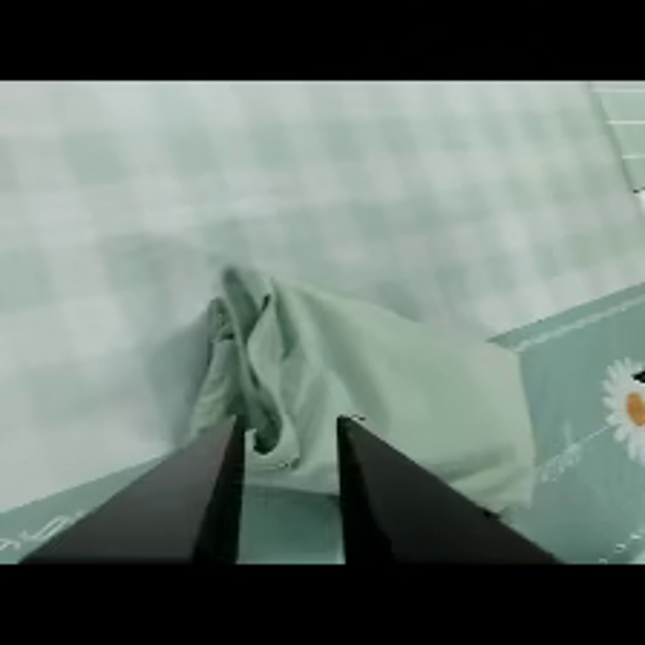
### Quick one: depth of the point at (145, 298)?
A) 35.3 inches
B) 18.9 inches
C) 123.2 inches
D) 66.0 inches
B)

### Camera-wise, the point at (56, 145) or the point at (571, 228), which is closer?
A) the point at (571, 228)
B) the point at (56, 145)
B)

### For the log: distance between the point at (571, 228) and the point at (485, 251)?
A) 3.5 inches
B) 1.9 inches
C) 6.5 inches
C)

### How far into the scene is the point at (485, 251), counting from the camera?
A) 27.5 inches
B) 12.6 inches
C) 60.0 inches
A)

